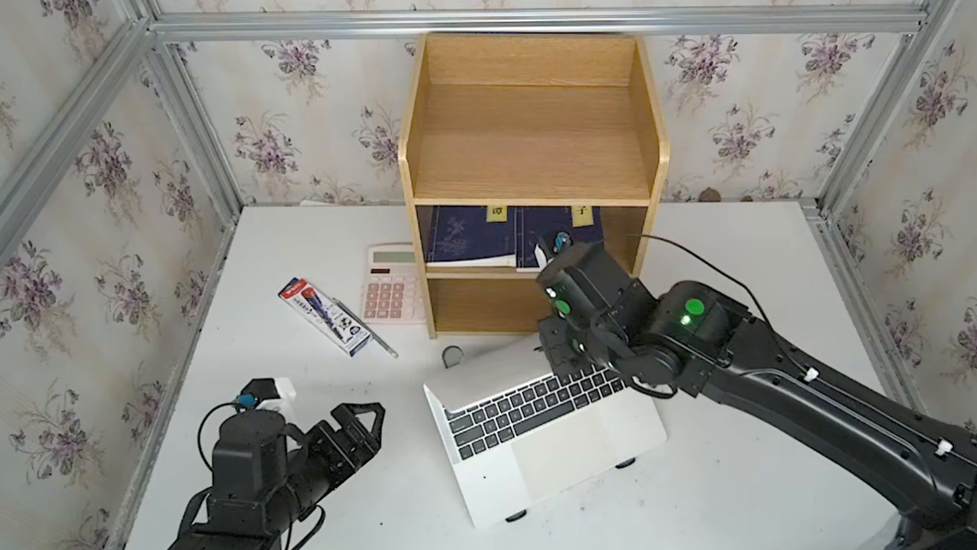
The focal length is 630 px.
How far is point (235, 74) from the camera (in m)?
1.061
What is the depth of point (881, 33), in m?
1.008
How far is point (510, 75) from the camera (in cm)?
93.4
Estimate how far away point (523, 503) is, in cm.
84.4
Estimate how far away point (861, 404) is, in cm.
45.0
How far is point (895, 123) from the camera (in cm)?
108.6
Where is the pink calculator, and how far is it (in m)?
(392, 294), 1.067 m
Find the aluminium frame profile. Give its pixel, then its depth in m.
(149, 29), 0.941 m
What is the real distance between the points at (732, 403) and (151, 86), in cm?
98.4
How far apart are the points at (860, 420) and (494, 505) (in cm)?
52.9
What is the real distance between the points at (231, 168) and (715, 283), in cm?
92.6
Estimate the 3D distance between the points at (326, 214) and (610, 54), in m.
0.647
